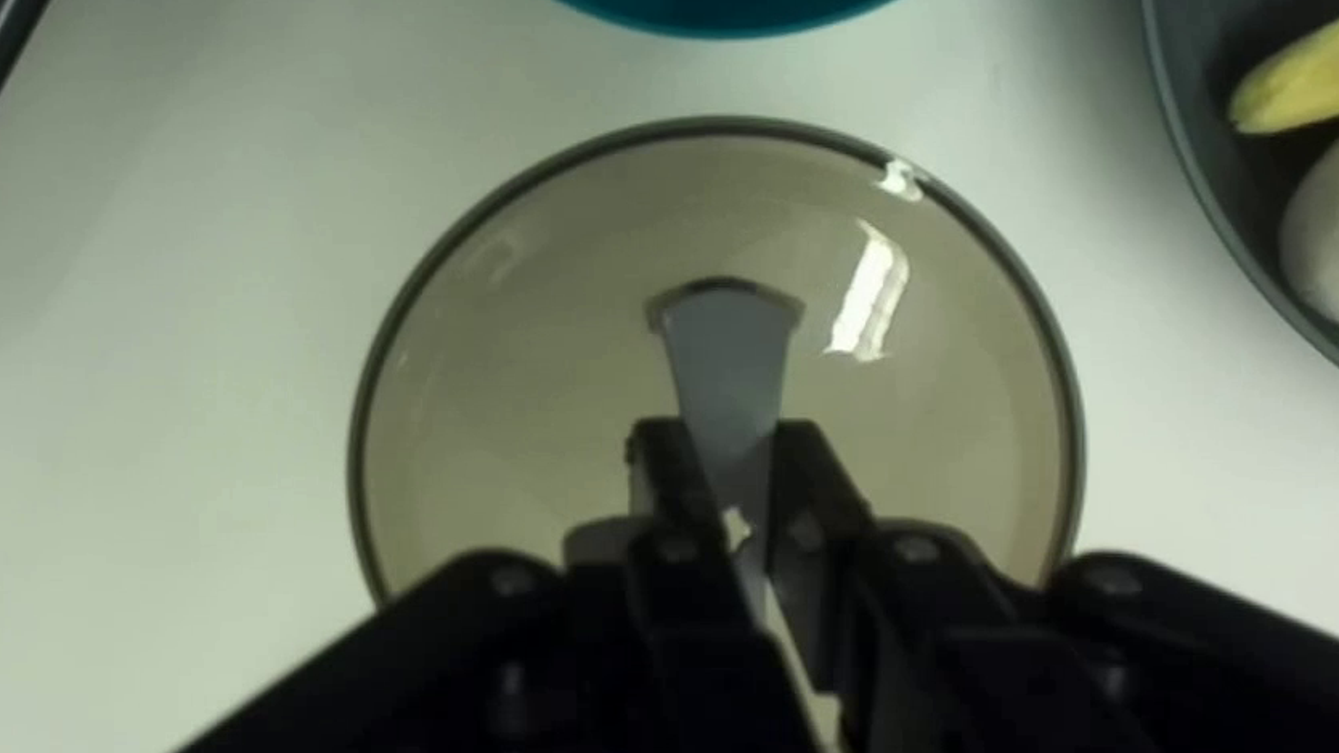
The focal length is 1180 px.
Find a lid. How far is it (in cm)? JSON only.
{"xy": [517, 373], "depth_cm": 18.7}
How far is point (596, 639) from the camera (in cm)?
12.1
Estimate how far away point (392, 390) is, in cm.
18.8
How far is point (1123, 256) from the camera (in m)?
0.26
